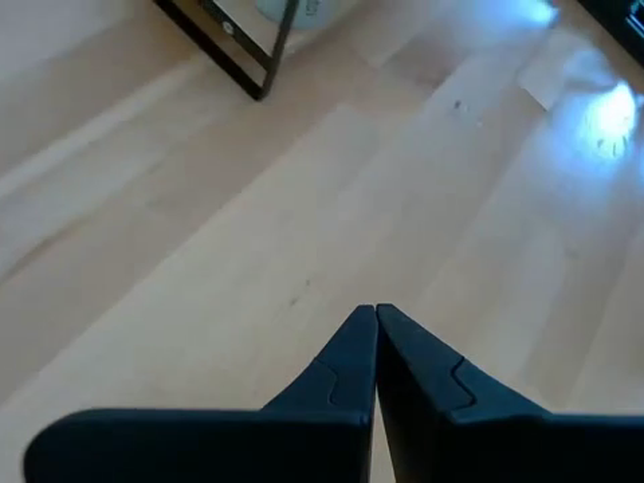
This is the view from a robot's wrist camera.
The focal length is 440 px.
<question>Would you say point x=643, y=286 or point x=633, y=51 is farther from the camera?</question>
<answer>point x=633, y=51</answer>
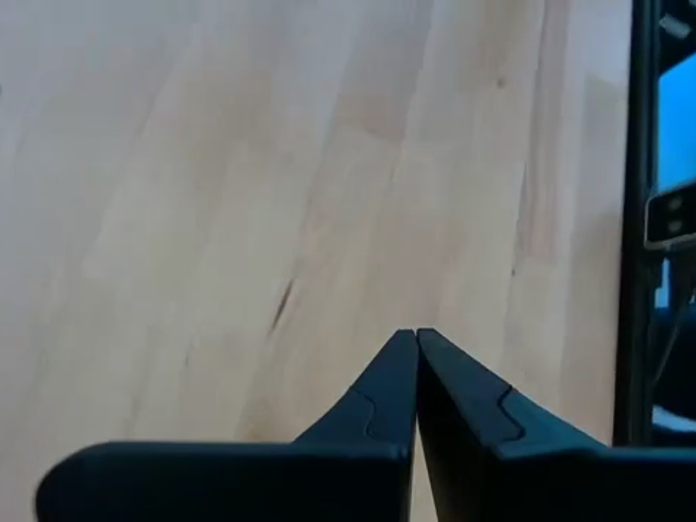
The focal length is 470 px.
<question>Would you say point x=297, y=232 or point x=663, y=438 is farther from the camera?</question>
<answer>point x=663, y=438</answer>
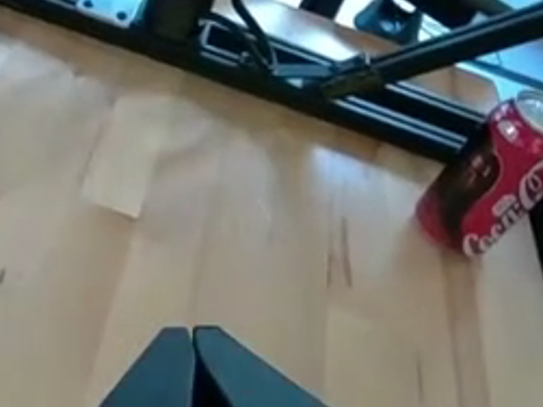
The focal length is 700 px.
<question>Would you say point x=182, y=230 or point x=405, y=250 is farther from the camera?</question>
<answer>point x=405, y=250</answer>
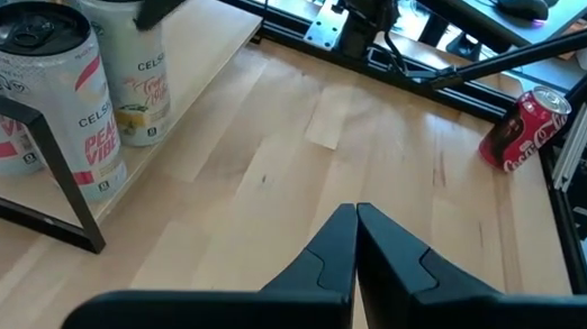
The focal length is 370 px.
<question>Would you say point x=238, y=152 or point x=198, y=273 is farther from the camera?</question>
<answer>point x=238, y=152</answer>
